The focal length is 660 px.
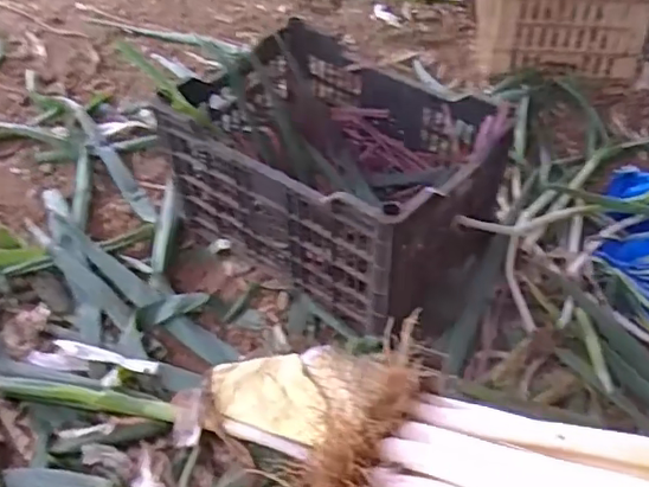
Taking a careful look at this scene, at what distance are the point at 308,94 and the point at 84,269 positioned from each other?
487mm

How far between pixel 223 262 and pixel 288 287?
14.0 centimetres

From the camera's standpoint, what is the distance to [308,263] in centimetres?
101.0

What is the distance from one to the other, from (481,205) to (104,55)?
1038mm

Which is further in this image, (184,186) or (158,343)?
(184,186)

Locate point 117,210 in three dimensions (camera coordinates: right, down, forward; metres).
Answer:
(-0.366, -0.059, 1.201)

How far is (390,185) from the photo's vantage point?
1132mm

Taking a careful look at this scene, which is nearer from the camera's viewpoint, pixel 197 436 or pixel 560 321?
pixel 197 436

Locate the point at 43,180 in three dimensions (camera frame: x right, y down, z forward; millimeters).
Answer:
(-521, -116, 1264)

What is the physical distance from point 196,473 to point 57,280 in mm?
420

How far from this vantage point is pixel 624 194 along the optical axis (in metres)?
1.20

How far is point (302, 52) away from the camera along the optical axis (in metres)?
1.16

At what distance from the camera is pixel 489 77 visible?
4.833 ft

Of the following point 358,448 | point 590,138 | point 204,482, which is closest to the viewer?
point 358,448

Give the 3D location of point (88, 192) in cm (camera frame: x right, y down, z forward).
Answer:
(-43.0, -9.3, 123.7)

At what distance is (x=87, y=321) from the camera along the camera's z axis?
1.04m

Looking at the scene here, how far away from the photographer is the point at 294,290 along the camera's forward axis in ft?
3.45

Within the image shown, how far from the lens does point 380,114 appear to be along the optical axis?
1143mm

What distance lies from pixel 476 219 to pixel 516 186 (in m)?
0.26

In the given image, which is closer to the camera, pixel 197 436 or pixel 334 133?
pixel 197 436

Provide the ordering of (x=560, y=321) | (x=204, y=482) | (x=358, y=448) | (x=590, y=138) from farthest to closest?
1. (x=590, y=138)
2. (x=560, y=321)
3. (x=204, y=482)
4. (x=358, y=448)

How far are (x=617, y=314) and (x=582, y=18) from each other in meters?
0.68

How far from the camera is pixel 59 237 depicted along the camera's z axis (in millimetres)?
1145
